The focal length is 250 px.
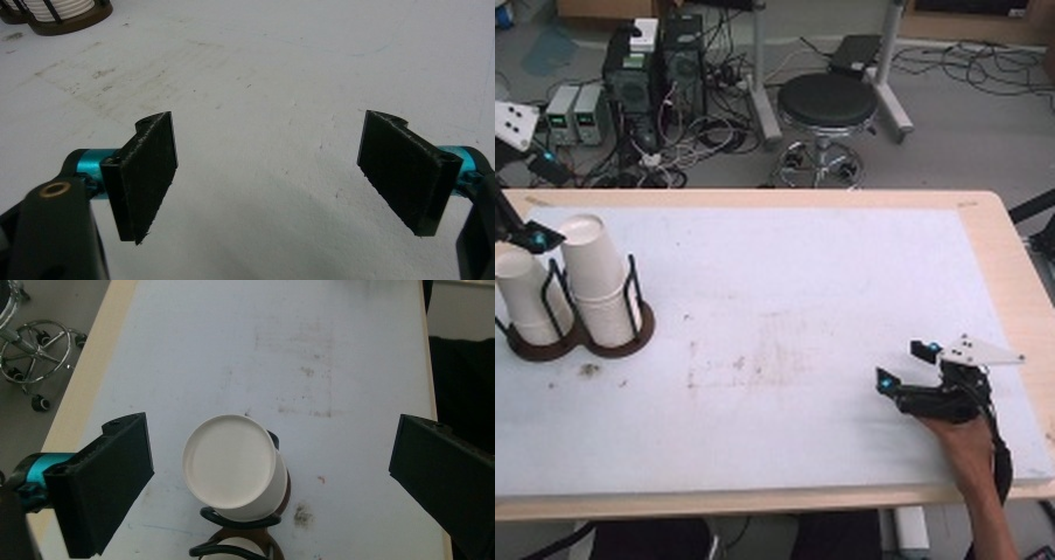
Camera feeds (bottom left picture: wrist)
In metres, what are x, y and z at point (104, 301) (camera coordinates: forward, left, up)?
(0.487, 0.275, 0.228)

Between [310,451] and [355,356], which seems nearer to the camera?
[310,451]

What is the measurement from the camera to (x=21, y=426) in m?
1.130

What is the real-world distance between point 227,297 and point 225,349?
0.112m

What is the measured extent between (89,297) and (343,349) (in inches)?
58.54

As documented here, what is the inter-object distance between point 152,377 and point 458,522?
0.404 metres

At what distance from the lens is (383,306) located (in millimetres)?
420

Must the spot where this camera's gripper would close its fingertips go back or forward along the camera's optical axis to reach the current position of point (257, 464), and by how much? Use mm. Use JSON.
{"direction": "forward", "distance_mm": 34}

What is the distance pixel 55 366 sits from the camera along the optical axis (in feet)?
3.833

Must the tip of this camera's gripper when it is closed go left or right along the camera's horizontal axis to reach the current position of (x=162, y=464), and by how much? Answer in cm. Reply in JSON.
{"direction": "left", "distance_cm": 12.6}

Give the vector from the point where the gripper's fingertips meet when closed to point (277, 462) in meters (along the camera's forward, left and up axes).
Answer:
(0.035, -0.007, -0.019)

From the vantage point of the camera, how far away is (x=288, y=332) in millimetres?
413

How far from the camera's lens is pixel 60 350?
1213mm

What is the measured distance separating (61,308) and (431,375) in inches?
65.73

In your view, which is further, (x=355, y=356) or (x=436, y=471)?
(x=355, y=356)

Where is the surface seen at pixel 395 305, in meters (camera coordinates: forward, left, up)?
(0.419, -0.249, 0.191)

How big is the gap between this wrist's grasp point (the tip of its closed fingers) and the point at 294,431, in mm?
248

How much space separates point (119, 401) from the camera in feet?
1.286

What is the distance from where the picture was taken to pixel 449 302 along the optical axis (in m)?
1.180

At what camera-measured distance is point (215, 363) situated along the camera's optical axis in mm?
403

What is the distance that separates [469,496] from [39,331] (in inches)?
62.26

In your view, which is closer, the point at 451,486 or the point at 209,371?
the point at 451,486

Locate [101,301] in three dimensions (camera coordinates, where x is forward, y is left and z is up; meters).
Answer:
(1.326, 0.768, 0.622)

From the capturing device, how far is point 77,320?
4.257 ft

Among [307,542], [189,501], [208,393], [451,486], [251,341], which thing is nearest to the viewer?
[451,486]

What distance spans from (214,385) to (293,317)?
17.8cm

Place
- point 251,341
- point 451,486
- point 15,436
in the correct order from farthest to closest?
point 15,436
point 251,341
point 451,486
